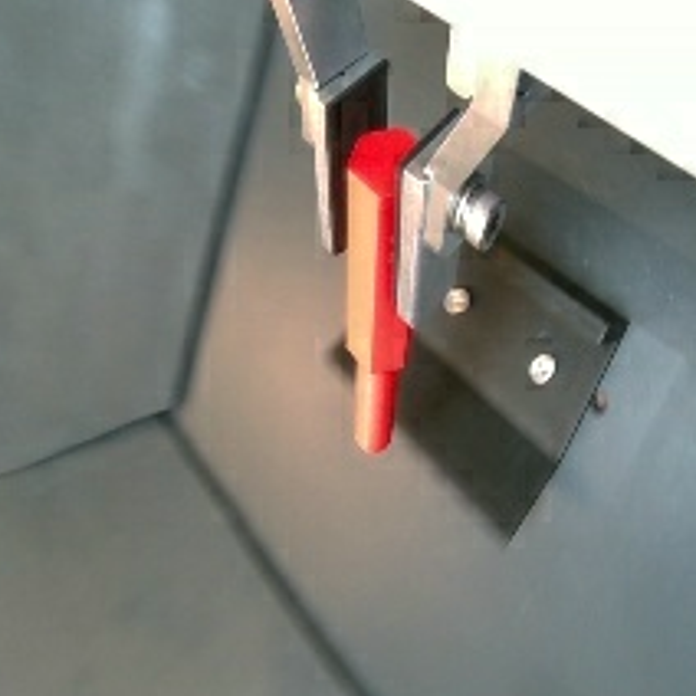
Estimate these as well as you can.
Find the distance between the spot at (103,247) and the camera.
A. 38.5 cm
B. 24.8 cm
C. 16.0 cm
A

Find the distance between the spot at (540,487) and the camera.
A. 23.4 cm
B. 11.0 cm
A

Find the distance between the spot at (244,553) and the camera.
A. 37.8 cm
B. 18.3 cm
A

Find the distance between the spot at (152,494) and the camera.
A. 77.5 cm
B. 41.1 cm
B

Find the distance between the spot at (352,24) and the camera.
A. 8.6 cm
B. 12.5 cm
B

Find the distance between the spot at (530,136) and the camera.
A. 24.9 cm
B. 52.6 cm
A

